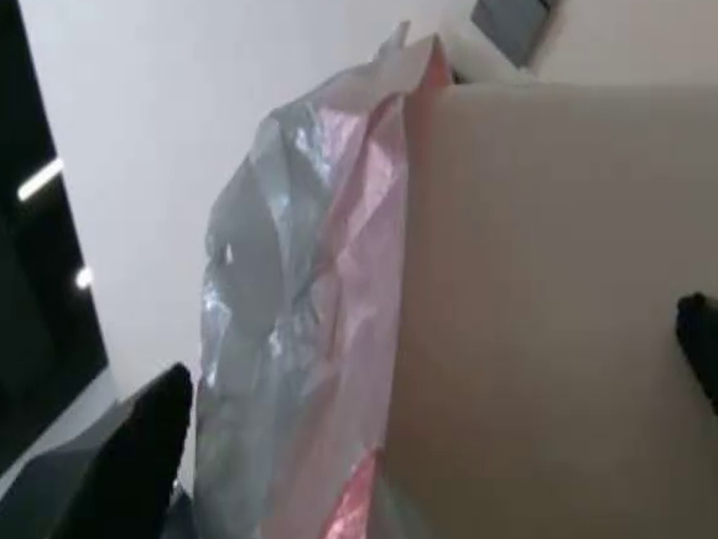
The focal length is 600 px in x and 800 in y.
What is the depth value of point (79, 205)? 250 cm.
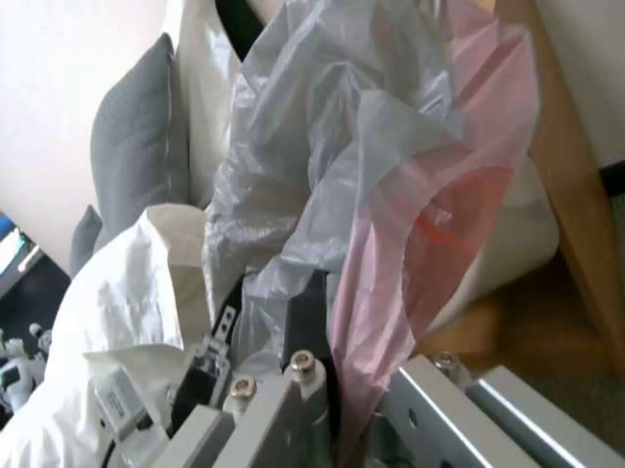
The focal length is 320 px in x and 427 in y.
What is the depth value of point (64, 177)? 174 cm.
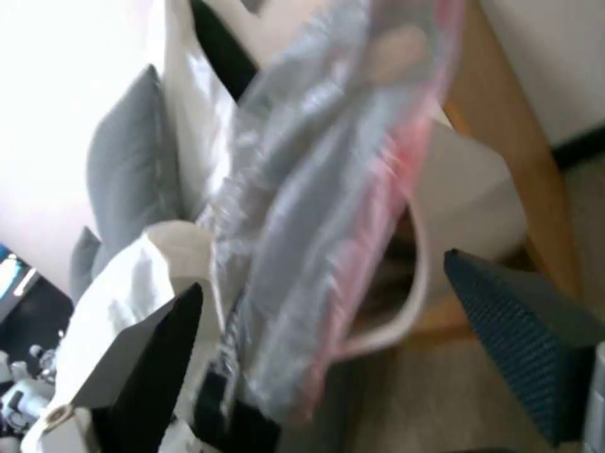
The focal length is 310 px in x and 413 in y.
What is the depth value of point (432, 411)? 61 cm.
